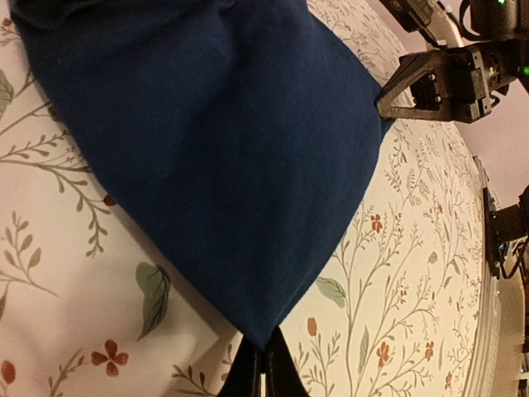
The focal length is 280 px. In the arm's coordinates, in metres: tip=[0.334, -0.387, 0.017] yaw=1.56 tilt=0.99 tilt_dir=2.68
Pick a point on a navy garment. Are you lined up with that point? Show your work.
Navy garment: pixel (223, 117)
Spot straight below the gripper: (241, 334)
Offset right in the picture ≈ -0.019 m
Offset up in the picture ≈ 0.090 m
Picture right, in the arm's axes = (cos(yaw), sin(yaw)) = (cos(1.56), sin(1.56)) = (0.011, 1.000)
Picture up, in the arm's axes = (-sin(yaw), cos(yaw)) = (-1.000, 0.011)
Move = offset right × picture right + offset up × picture up = -0.019 × (0.011, 1.000) + 0.090 × (-1.000, 0.011) = (-0.090, -0.018) m
Goal = tip + move = (0.334, -0.387) + (-0.090, -0.018) = (0.244, -0.405) m
Distance to move = √((-0.090)² + (-0.018)²) = 0.092 m
Lined up (within 0.02 m)? 0.092 ≥ 0.02, so no
